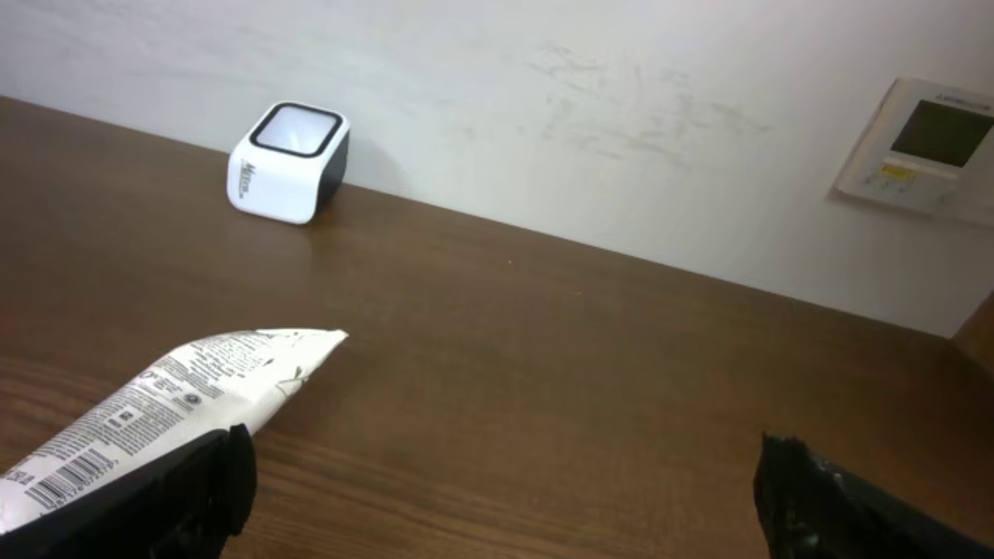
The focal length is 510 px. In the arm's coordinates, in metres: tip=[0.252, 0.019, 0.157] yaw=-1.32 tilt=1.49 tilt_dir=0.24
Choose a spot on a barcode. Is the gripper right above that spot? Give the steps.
Barcode: pixel (87, 466)
Spot straight below the gripper: below the image
Error right in the image ≈ -0.143 m
Error up in the image ≈ 0.073 m
Image right, in the arm's axes = (cos(yaw), sin(yaw)) = (cos(-1.32), sin(-1.32)) = (0.248, -0.969)
Image up, in the arm's axes = (-sin(yaw), cos(yaw)) = (0.969, 0.248)
Move = error right × image right + error up × image up = -0.143 × (0.248, -0.969) + 0.073 × (0.969, 0.248) = (0.035, 0.157) m
Goal = tip + move = (0.252, 0.019) + (0.035, 0.157) = (0.287, 0.176) m
Distance to move = √(0.035² + 0.157²) = 0.161 m
Lined up (within 0.02 m)? 0.161 ≥ 0.02, so no
